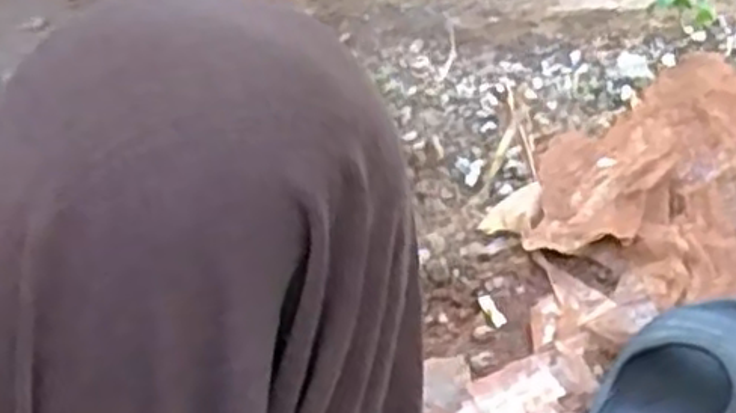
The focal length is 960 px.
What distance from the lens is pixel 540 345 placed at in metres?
0.825

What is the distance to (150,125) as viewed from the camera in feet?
0.890

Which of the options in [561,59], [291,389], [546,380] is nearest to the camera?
[291,389]

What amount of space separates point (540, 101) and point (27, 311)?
2.712 ft

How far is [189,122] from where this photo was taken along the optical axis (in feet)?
0.886

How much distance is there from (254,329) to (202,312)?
16 millimetres

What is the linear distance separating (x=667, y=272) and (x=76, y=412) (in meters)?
0.687

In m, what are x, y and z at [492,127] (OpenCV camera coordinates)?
(0.135, -0.086, 1.030)

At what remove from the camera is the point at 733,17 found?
3.699 feet

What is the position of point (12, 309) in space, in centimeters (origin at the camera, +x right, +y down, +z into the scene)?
(-9.7, 2.9, 28.4)

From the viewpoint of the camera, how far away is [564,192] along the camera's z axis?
0.927m

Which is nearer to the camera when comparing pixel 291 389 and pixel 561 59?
pixel 291 389

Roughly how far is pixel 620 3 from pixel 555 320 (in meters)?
0.490

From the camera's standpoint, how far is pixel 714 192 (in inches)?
37.63

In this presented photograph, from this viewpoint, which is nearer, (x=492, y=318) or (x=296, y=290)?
(x=296, y=290)

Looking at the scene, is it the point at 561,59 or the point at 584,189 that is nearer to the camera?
the point at 584,189

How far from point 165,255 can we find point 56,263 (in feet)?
0.097

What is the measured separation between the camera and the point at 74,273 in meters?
0.278

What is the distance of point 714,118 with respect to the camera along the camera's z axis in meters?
0.982

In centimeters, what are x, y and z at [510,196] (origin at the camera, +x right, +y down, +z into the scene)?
(14.1, -1.0, 93.8)

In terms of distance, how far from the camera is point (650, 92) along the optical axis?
1022 millimetres

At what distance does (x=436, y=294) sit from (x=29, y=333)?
0.627 m

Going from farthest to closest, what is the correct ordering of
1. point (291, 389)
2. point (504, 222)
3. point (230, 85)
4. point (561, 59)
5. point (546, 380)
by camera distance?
point (561, 59) > point (504, 222) > point (546, 380) > point (291, 389) > point (230, 85)
